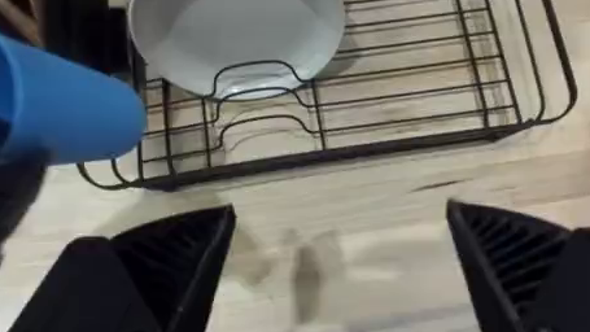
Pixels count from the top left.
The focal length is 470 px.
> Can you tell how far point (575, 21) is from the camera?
Roughly 48.3 cm.
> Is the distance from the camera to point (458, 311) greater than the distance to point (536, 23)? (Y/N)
N
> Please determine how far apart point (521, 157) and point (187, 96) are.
They're about 33.8 cm apart.
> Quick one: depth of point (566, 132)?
Roughly 45.2 cm from the viewpoint.
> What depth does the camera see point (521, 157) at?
It's roughly 45.0 cm from the lens.
